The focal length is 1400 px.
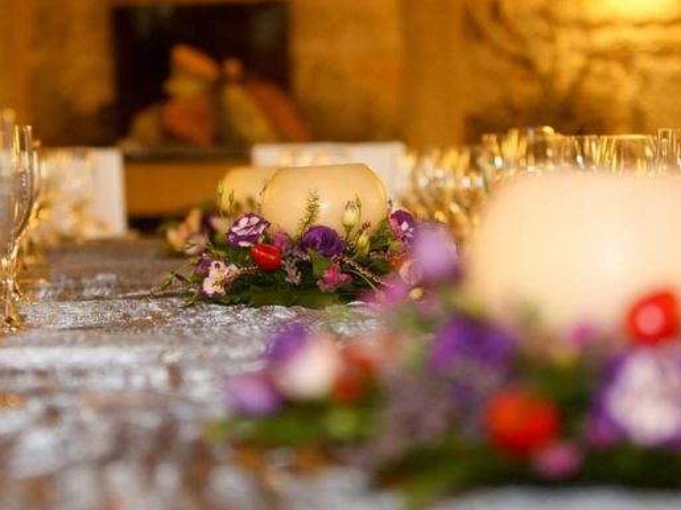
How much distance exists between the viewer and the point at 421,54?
226 inches

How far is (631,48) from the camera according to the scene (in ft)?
19.1

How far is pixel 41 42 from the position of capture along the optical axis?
20.5 ft

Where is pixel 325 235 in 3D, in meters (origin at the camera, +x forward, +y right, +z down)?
(1.28, -0.01, -0.02)

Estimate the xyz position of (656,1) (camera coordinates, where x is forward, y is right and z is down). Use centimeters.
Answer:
(581, 131, -105)

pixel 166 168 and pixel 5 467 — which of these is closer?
pixel 5 467

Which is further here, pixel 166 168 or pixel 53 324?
pixel 166 168

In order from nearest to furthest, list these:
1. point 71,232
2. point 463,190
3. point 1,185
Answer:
point 1,185
point 463,190
point 71,232

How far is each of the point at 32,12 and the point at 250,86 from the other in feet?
3.40

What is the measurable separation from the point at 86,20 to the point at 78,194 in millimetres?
3485

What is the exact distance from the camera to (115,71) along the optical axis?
6.21m

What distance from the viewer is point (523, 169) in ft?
6.09

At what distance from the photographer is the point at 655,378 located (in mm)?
531

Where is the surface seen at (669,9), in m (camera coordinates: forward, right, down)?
(5.81, 1.36, -1.02)

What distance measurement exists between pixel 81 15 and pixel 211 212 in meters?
4.36

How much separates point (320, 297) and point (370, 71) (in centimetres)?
502

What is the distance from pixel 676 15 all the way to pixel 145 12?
7.51ft

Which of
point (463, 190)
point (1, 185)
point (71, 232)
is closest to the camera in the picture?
point (1, 185)

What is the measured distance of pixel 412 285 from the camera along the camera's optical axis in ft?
3.76

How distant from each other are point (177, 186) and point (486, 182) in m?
4.15

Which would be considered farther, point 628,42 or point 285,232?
point 628,42

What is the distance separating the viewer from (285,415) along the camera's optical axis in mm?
604

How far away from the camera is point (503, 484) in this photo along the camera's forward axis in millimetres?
546
